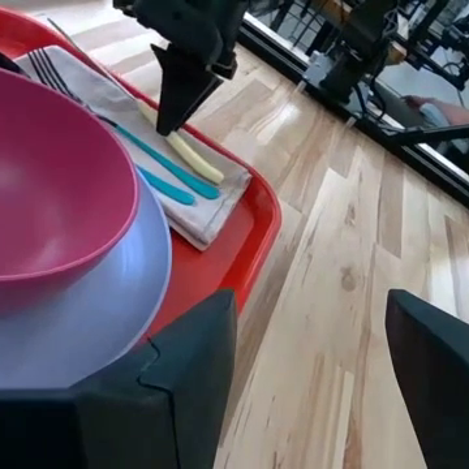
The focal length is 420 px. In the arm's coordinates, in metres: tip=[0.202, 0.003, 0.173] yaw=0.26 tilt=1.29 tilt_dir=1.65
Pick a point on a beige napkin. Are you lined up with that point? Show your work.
Beige napkin: pixel (196, 220)
Where the gripper would land, going straight down: below the image
Offset right in the image ≈ -0.003 m
Offset up in the image ≈ 0.212 m
Image right, in the arm's axes = (cos(yaw), sin(yaw)) = (cos(0.26), sin(0.26)) = (0.966, 0.257)
Image up, in the arm's axes = (-sin(yaw), cos(yaw)) = (-0.257, 0.966)
Move = offset right × image right + offset up × image up = -0.003 × (0.966, 0.257) + 0.212 × (-0.257, 0.966) = (-0.057, 0.204) m
New position = tip + move = (0.202, 0.003) + (-0.057, 0.204) = (0.145, 0.207) m
Distance to move = √((-0.057)² + 0.204²) = 0.212 m
Lined up (within 0.02 m)? 0.212 ≥ 0.02, so no
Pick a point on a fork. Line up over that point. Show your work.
Fork: pixel (43, 65)
Where the gripper would land, going straight down: below the image
Offset right in the image ≈ -0.176 m
Offset up in the image ≈ 0.323 m
Image right, in the arm's axes = (cos(yaw), sin(yaw)) = (cos(0.26), sin(0.26)) = (0.966, 0.257)
Image up, in the arm's axes = (-sin(yaw), cos(yaw)) = (-0.257, 0.966)
Move = offset right × image right + offset up × image up = -0.176 × (0.966, 0.257) + 0.323 × (-0.257, 0.966) = (-0.253, 0.267) m
New position = tip + move = (0.202, 0.003) + (-0.253, 0.267) = (-0.051, 0.270) m
Distance to move = √((-0.253)² + 0.267²) = 0.368 m
Lined up already (within 0.02 m)? 0.368 ≥ 0.02, so no
